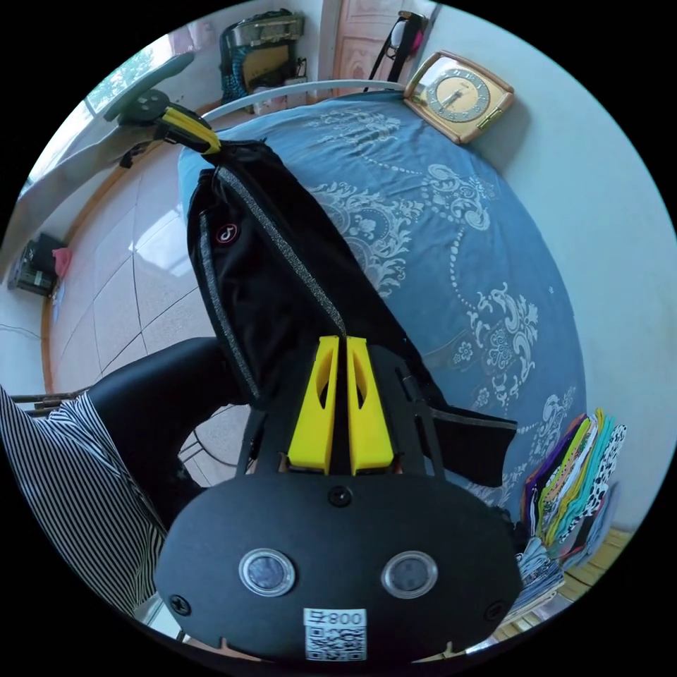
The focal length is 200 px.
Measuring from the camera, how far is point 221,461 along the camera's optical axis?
98.0 cm

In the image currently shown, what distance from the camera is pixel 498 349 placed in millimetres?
449

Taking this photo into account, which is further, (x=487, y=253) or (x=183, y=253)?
(x=183, y=253)

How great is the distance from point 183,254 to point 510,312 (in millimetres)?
1819

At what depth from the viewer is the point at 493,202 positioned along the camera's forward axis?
0.484 meters

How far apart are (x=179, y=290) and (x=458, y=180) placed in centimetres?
160.4

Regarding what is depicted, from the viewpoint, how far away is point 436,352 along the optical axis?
17.06 inches

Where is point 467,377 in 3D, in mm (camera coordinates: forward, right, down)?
(435, 313, 83)

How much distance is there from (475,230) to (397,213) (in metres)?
0.261

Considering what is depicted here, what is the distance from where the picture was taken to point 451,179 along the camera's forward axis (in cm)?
48.1

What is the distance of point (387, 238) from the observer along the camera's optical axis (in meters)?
0.447

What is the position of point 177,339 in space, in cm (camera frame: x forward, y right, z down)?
(100.5, -104.8, -3.1)

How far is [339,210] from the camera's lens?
1.451ft

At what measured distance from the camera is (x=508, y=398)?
44.3 cm

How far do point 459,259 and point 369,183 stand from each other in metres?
0.331

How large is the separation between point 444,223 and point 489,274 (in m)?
0.194

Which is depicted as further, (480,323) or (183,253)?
(183,253)

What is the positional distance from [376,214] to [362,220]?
4.4 centimetres

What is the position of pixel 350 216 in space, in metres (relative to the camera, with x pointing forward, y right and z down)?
(0.444, 0.019, -0.325)

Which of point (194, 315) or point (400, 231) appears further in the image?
point (194, 315)

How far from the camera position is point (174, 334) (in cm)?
100.6
